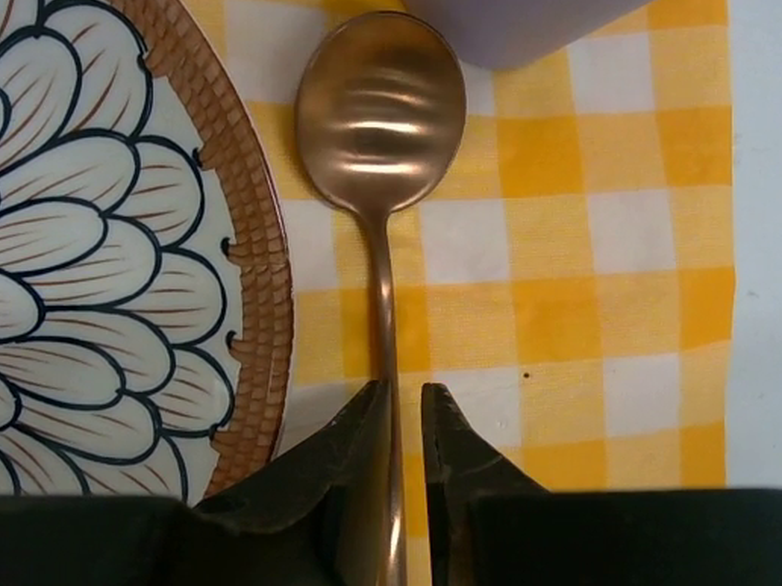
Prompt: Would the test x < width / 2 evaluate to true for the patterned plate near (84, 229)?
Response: yes

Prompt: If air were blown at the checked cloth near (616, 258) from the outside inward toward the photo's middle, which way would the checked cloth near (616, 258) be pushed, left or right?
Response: left

